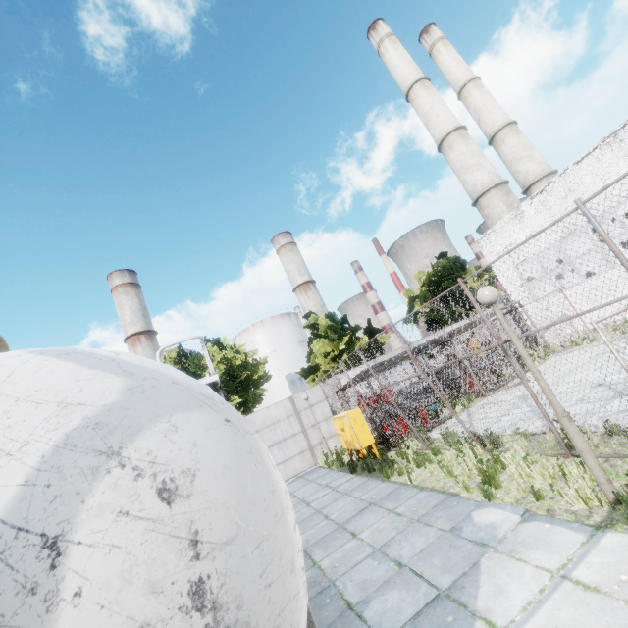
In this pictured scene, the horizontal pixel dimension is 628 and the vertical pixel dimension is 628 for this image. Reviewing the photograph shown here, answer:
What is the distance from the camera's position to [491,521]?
17.0 ft

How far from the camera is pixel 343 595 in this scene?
511cm

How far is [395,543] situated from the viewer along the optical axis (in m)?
5.90

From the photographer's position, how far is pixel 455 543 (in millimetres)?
5047

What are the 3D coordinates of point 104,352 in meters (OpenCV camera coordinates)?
(-1.44, 0.27, 2.15)

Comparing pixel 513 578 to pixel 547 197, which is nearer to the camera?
pixel 513 578

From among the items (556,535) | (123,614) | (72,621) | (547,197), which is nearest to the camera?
(72,621)

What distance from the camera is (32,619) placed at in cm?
105

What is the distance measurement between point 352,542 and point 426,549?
2.04 metres

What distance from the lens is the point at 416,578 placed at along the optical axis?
4664 mm

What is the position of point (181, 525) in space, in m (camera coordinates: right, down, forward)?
(-0.61, 0.97, 1.44)

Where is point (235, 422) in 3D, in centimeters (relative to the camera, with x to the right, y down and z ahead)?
(-54, 74, 214)

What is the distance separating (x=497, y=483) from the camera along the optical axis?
6133 millimetres

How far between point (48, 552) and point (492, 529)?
596 cm

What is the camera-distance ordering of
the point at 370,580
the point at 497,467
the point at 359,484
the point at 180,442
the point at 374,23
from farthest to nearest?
the point at 374,23
the point at 359,484
the point at 497,467
the point at 370,580
the point at 180,442

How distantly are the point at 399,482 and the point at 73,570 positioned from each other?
9.11 meters

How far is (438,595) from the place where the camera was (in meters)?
4.19

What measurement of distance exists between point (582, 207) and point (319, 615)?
748cm

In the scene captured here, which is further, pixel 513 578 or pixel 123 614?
pixel 513 578

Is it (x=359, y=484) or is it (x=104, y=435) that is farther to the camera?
(x=359, y=484)

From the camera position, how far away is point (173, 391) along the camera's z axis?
6.57 ft

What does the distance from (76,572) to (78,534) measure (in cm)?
12

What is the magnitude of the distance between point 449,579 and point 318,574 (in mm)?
2789
